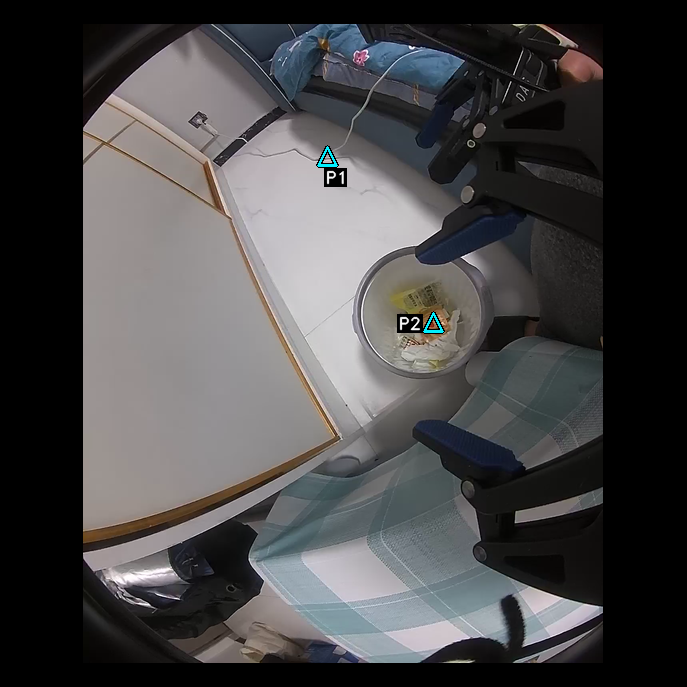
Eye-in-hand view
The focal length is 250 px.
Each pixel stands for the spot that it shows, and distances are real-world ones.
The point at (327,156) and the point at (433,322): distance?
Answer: about 76.6 cm
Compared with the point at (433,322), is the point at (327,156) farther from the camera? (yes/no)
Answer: yes
